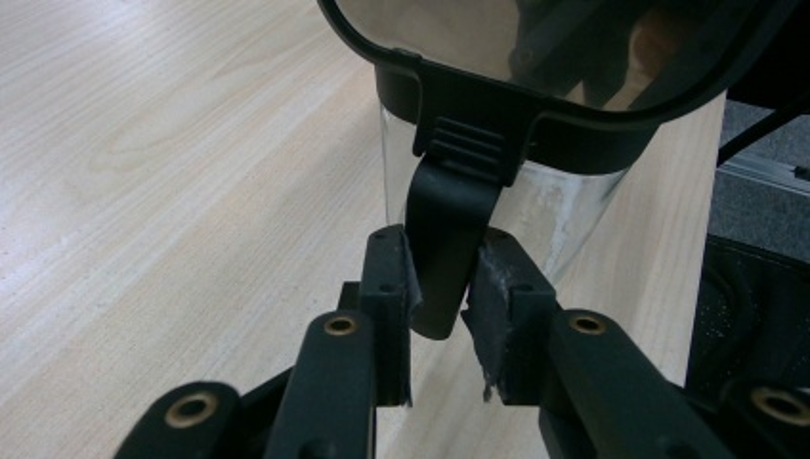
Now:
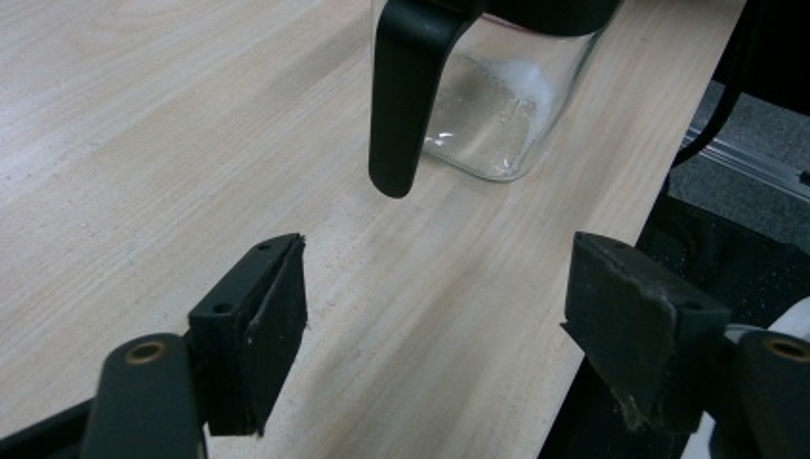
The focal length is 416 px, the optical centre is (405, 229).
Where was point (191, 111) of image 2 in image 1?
[200, 251]
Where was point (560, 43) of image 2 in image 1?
[599, 178]
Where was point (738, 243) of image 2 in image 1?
[772, 284]
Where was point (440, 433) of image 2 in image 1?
out of view
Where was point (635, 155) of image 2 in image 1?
[666, 234]
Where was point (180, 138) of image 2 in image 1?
[192, 285]
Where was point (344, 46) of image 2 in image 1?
[348, 153]
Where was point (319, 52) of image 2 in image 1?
[323, 163]
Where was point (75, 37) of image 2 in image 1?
[72, 182]
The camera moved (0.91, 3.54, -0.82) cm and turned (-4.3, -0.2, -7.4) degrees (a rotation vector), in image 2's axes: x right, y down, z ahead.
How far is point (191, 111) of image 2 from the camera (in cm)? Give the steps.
In image 1: (200, 251)
Lens distortion: small
Without the rotation = (200, 251) rotated by (4.3, 0.2, 7.4) degrees = (202, 193)
Disparity in y = 193 - 111 = 82 px
Pixels from centre = 193 - 229 = -36 px
Depth = (focal length * move down - pixels from centre * move ahead) / disparity = (416 * 3.54 - (-36) * (-0.82)) / 82 = (1472.64 - 29.52) / 82 = 1443.12 / 82 = 17.6 cm
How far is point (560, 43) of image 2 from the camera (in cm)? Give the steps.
In image 1: (599, 178)
Lens distortion: small
Without the rotation = (599, 178) rotated by (4.3, 0.2, 7.4) degrees = (610, 172)
Disparity in y = 172 - 43 = 129 px
Pixels from centre = 172 - 229 = -57 px
Depth = (focal length * move down - pixels from centre * move ahead) / disparity = (416 * 3.54 - (-57) * (-0.82)) / 129 = (1472.64 - 46.74) / 129 = 1425.9 / 129 = 11.1 cm
